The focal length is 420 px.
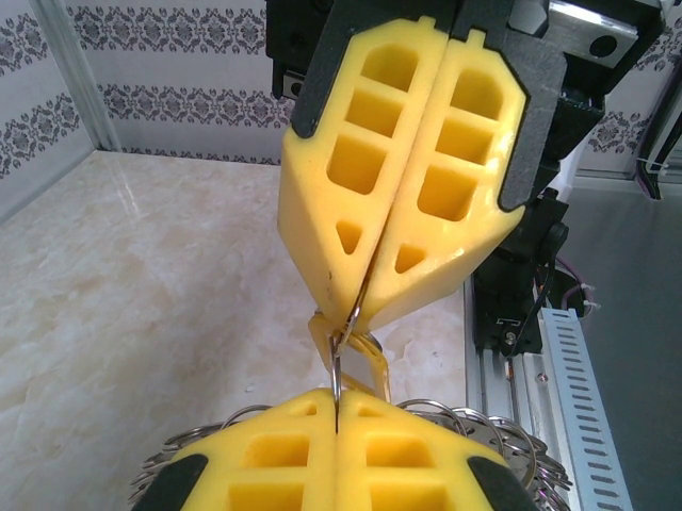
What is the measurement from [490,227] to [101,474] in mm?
421

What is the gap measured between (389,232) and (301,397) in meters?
0.04

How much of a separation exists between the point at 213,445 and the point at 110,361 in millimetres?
457

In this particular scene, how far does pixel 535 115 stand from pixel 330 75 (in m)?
0.04

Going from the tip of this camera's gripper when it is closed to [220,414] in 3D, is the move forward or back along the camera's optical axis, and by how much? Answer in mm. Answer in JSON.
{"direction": "forward", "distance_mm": 314}

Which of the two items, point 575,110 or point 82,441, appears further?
point 82,441

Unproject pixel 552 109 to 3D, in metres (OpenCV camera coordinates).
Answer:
(0.047, -0.032, 0.089)

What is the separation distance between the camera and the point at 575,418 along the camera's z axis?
39.2 centimetres

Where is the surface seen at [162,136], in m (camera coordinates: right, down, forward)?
(-0.354, -0.253, 0.861)

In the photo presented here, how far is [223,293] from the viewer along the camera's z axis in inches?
20.80

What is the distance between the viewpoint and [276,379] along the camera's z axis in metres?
0.43

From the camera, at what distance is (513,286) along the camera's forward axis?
18.62 inches

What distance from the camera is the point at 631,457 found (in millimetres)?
366

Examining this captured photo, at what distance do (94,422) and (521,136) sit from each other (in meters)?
0.46

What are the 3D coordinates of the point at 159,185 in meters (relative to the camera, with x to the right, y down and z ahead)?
(-0.302, -0.127, 0.723)

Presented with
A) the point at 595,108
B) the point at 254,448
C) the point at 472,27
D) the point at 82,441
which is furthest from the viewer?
the point at 82,441

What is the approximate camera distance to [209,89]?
77.1 centimetres

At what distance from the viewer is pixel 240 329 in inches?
19.08

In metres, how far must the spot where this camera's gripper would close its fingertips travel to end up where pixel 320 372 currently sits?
0.36

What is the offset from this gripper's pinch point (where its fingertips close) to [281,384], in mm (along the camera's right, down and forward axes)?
(-54, 95, 336)

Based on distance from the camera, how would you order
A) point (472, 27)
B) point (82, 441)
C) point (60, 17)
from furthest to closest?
point (60, 17) → point (82, 441) → point (472, 27)

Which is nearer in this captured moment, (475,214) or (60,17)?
(475,214)

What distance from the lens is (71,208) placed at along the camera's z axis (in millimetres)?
683

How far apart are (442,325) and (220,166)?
50.2cm

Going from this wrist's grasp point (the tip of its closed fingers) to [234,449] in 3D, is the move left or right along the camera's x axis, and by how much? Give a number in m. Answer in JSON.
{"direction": "left", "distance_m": 0.017}

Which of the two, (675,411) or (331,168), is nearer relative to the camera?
(331,168)

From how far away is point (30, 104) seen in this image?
2.381 feet
